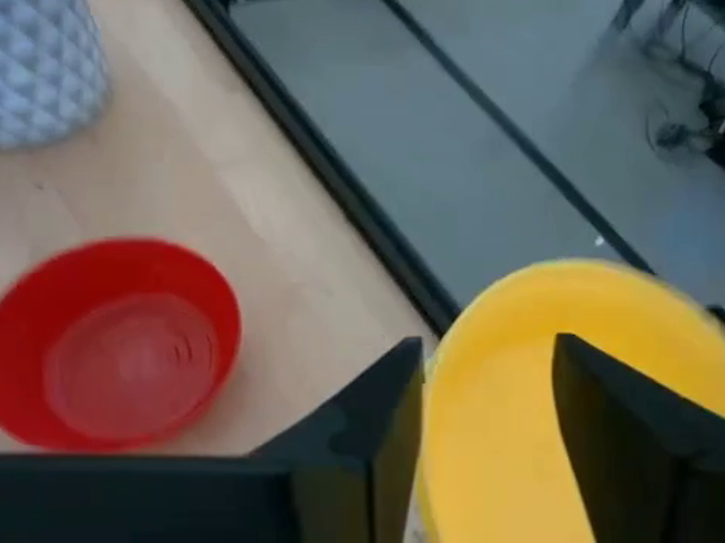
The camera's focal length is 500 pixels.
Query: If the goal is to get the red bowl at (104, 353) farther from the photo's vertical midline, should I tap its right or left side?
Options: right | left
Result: right
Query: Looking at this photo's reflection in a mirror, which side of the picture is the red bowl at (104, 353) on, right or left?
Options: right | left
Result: right
